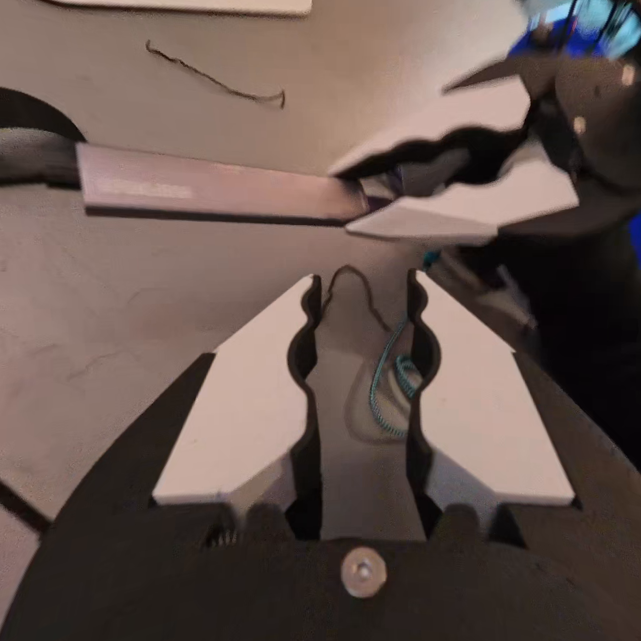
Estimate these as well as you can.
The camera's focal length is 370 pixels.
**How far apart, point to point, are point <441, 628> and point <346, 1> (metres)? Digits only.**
0.465

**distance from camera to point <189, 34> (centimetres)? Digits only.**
25.5

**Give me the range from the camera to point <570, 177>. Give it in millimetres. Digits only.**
151

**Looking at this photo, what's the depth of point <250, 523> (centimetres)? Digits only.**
6.0

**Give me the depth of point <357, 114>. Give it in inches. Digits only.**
12.2

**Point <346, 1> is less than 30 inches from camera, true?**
Yes

